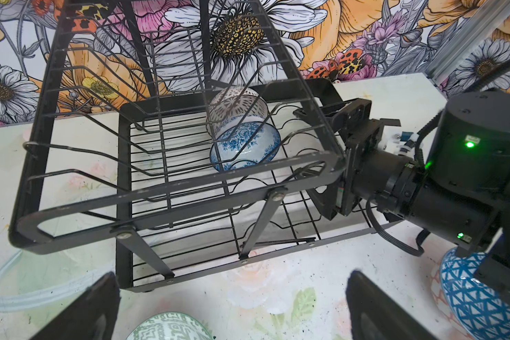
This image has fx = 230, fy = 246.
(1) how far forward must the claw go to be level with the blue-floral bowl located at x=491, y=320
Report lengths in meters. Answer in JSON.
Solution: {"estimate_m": 0.096}
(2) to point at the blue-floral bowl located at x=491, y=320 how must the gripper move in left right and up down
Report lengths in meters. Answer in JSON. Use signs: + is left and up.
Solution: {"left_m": -0.301, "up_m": -0.195}
